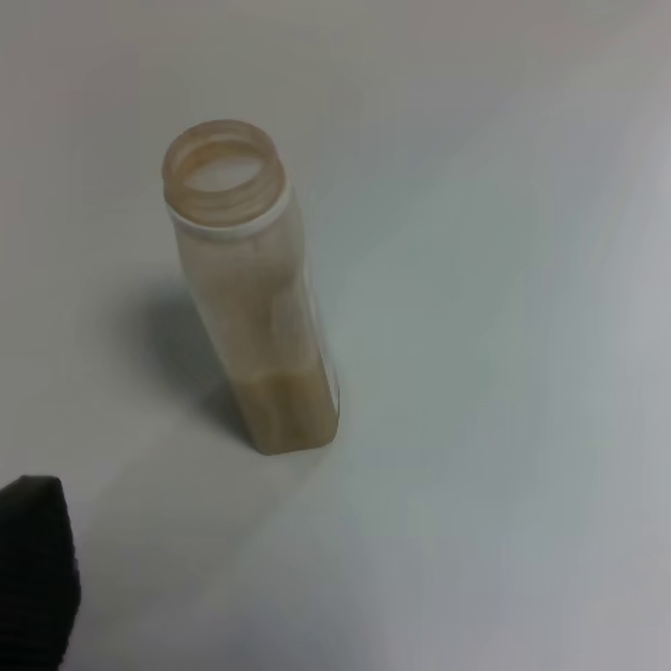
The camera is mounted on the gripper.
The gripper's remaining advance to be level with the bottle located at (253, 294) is 17.0 cm.
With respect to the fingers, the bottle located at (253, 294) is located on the left.
